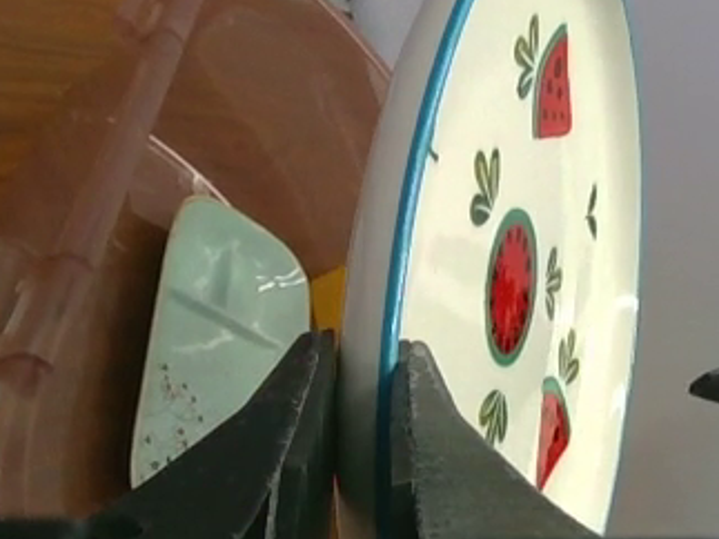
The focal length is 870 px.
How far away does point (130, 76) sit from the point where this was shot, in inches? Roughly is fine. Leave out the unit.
15
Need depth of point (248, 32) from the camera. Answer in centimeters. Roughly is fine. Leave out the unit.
54
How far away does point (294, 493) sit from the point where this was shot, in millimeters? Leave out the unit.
92
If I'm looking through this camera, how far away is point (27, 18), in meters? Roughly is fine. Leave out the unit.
0.54
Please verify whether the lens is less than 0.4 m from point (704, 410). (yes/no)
No.
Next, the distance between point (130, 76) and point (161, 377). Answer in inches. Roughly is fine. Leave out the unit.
8
